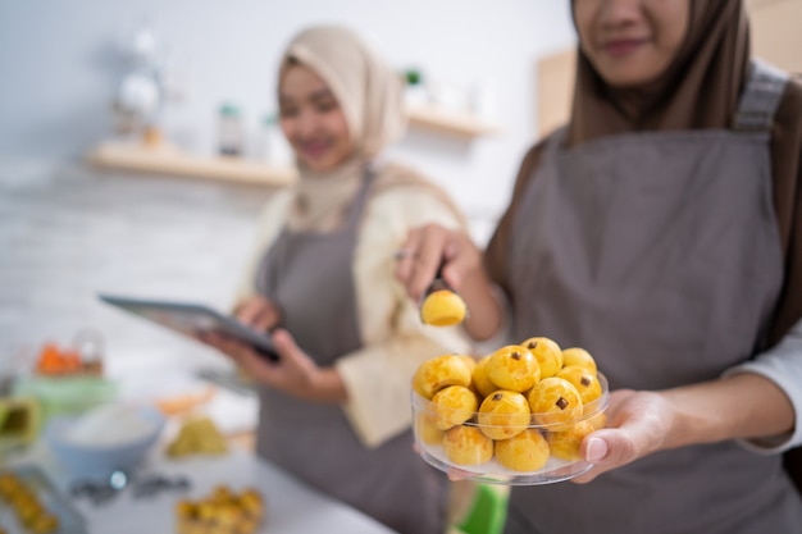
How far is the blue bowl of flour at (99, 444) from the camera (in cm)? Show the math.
Edges: (51, 448), (164, 418)
Actual span ≈ 18.6 cm
Span in the image = √((164 − 51)² + (448 − 418)²) = 117 px
Focal length ≈ 540 px
Distance = focal length × actual span / span in the image = 540 × 18.6 / 117 = 85.8 cm
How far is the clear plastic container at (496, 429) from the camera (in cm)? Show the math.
Edges: (414, 440), (605, 423)
Actual span ≈ 10.3 cm
Span in the image = √((605 − 414)² + (440 − 423)²) = 192 px
Distance = focal length × actual span / span in the image = 540 × 10.3 / 192 = 29.0 cm
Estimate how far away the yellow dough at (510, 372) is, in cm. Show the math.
Edges: (487, 369), (540, 369)
Actual span ≈ 3.1 cm
Span in the image = 540 − 487 = 53 px
Distance = focal length × actual span / span in the image = 540 × 3.1 / 53 = 31.6 cm
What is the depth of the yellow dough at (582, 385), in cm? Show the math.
Edges: (565, 366), (597, 399)
Actual span ≈ 2.6 cm
Span in the image = √((597 − 565)² + (399 − 366)²) = 46 px
Distance = focal length × actual span / span in the image = 540 × 2.6 / 46 = 30.5 cm
